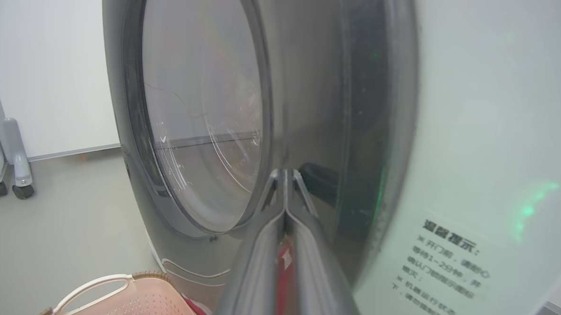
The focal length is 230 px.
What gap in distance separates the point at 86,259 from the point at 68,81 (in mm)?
694

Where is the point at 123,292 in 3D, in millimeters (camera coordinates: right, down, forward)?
(-255, 218, 346)

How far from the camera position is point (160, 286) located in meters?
0.372

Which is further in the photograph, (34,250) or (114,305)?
(34,250)

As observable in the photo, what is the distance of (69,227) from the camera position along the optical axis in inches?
27.57

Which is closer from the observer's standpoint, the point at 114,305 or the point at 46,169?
the point at 114,305

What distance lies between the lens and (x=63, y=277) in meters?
0.523

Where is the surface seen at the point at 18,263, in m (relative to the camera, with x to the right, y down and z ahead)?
(-0.686, 0.276, 0.535)

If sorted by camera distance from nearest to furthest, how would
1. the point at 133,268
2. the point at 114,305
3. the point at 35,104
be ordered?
the point at 114,305 < the point at 133,268 < the point at 35,104

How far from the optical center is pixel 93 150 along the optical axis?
3.023 feet

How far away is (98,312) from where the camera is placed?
31.8cm

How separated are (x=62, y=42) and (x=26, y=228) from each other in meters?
0.683

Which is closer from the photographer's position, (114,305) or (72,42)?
(114,305)

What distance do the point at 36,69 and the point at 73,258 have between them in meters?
0.735

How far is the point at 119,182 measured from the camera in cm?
97.9

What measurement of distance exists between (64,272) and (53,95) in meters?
0.682

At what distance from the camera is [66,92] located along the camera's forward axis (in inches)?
33.67

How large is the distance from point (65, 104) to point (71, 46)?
0.734ft

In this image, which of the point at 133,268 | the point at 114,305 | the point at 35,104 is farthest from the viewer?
the point at 35,104

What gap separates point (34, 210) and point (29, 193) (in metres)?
0.074

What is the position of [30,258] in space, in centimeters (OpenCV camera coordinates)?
(-67.4, 27.0, 55.8)

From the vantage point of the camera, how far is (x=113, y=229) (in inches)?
28.12

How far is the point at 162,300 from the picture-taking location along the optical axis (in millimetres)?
373
